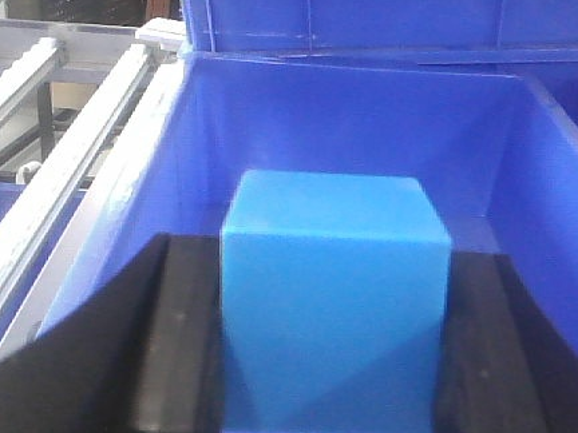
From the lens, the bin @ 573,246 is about 506 millimetres away.
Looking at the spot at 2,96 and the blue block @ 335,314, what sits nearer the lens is the blue block @ 335,314.
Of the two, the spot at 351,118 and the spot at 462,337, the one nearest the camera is the spot at 462,337.
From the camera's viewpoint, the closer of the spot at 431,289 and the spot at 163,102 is the spot at 431,289.
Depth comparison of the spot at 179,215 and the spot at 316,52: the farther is the spot at 316,52.
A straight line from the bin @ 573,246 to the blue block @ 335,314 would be 454 millimetres long.
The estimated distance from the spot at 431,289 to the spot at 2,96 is 934 millimetres.
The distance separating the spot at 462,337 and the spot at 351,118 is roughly 579 millimetres.
